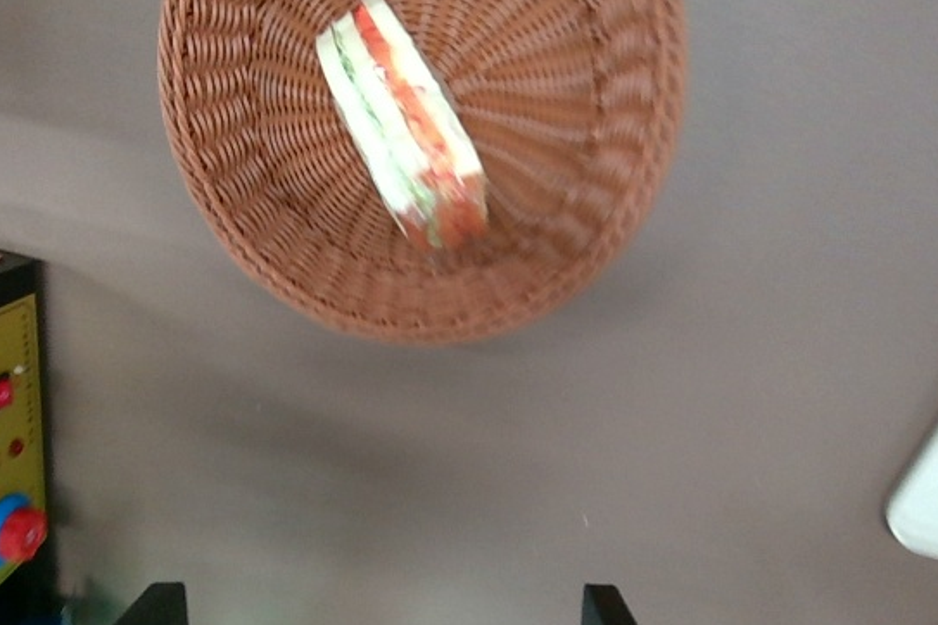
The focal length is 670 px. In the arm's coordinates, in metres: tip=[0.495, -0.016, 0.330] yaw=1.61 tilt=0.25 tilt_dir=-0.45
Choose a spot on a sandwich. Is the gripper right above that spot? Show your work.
Sandwich: at (401, 118)
Where the gripper would land: (471, 287)
Offset right in the picture ~ -0.030 m
Offset up in the picture ~ 0.105 m
Picture right, in the arm's axes = (cos(yaw), sin(yaw)) = (cos(1.61), sin(1.61)) = (-0.039, 0.999)
Picture up, in the arm's axes = (-sin(yaw), cos(yaw)) = (-0.999, -0.039)
Move = offset right * picture right + offset up * picture up = -0.030 * (-0.039, 0.999) + 0.105 * (-0.999, -0.039) = (-0.104, -0.034) m
New position = tip + move = (0.495, -0.016) + (-0.104, -0.034) = (0.391, -0.050) m
Length of the move = sqrt((-0.104)**2 + (-0.034)**2) = 0.109 m
Lined up (within 0.02 m)? 0.109 >= 0.02, so no
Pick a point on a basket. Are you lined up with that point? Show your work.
Basket: at (574, 163)
Where the gripper would land: (471, 287)
Offset right in the picture ~ 0.063 m
Offset up in the picture ~ 0.077 m
Picture right, in the arm's axes = (cos(yaw), sin(yaw)) = (cos(1.61), sin(1.61)) = (-0.039, 0.999)
Picture up, in the arm's axes = (-sin(yaw), cos(yaw)) = (-0.999, -0.039)
Move = offset right * picture right + offset up * picture up = 0.063 * (-0.039, 0.999) + 0.077 * (-0.999, -0.039) = (-0.079, 0.060) m
New position = tip + move = (0.495, -0.016) + (-0.079, 0.060) = (0.416, 0.044) m
Length of the move = sqrt((-0.079)**2 + 0.060**2) = 0.099 m
Lined up (within 0.02 m)? 0.099 >= 0.02, so no
